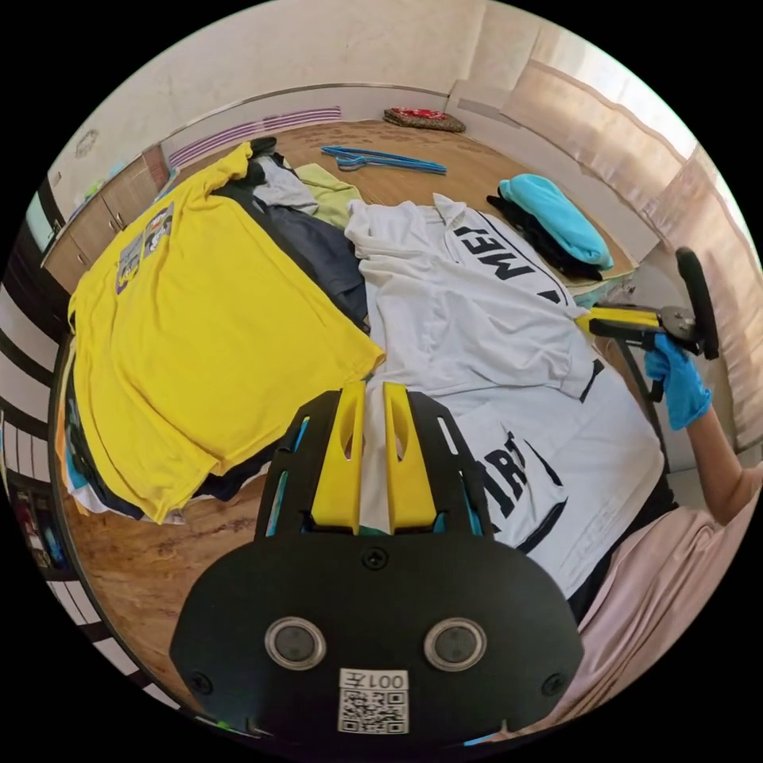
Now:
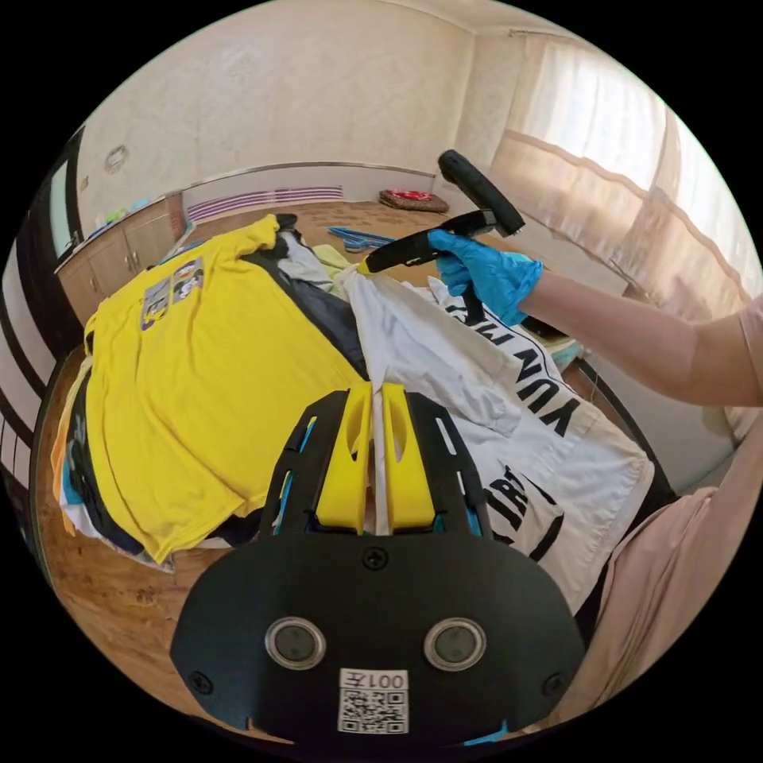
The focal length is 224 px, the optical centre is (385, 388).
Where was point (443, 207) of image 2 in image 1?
[459, 126]
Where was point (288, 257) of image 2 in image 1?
[265, 182]
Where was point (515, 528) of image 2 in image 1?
[505, 515]
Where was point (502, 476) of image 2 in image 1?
[502, 446]
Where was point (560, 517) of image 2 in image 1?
[562, 503]
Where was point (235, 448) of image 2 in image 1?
[205, 407]
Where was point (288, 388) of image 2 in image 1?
[255, 333]
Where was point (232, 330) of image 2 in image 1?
[198, 274]
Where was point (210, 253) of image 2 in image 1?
[180, 195]
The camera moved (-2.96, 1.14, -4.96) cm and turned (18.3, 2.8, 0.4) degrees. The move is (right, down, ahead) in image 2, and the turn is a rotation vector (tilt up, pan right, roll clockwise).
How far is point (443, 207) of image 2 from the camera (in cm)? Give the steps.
Same point in image 1: (459, 126)
Lens distortion: too large to triangulate
Depth by eye ≈ 158.7 cm
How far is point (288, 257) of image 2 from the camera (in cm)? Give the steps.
Same point in image 1: (265, 182)
Lens distortion: too large to triangulate
Depth by eye ≈ 44.8 cm
